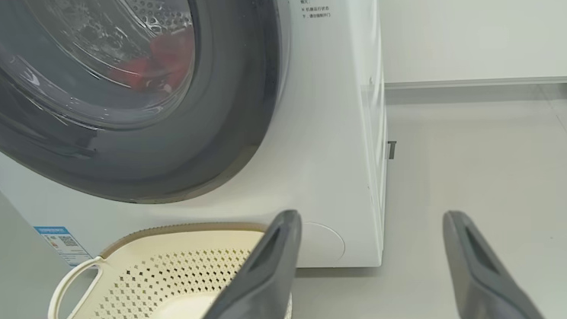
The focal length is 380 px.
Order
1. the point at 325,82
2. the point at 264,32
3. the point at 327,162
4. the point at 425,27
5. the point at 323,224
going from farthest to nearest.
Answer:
the point at 425,27 → the point at 323,224 → the point at 327,162 → the point at 325,82 → the point at 264,32

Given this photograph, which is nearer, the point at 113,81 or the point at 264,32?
the point at 264,32

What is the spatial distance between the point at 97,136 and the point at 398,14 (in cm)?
69.4

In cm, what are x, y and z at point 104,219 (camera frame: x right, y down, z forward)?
(-26.4, 9.2, 61.1)

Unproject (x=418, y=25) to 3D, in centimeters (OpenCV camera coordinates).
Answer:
(32.0, -32.1, 87.4)

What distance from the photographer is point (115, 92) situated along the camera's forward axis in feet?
1.795

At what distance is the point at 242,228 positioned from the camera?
1.786 feet

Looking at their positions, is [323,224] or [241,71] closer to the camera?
[241,71]

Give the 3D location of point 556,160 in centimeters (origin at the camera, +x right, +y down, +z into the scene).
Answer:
(56.7, -0.2, 69.4)

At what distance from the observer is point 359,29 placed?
14.66 inches

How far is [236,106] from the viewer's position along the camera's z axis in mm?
391

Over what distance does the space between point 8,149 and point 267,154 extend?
31.1 centimetres

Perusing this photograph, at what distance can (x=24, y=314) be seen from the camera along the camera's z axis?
692mm

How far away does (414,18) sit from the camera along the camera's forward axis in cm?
86.6

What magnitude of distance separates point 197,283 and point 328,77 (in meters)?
0.397

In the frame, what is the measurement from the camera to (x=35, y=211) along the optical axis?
632 millimetres

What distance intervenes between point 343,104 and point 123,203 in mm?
358

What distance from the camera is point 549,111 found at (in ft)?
2.759

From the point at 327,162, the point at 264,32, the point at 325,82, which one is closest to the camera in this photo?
the point at 264,32

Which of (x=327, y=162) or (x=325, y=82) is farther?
(x=327, y=162)

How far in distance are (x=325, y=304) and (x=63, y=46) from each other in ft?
1.629

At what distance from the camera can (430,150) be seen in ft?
2.670

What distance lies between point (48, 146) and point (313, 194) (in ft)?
1.050
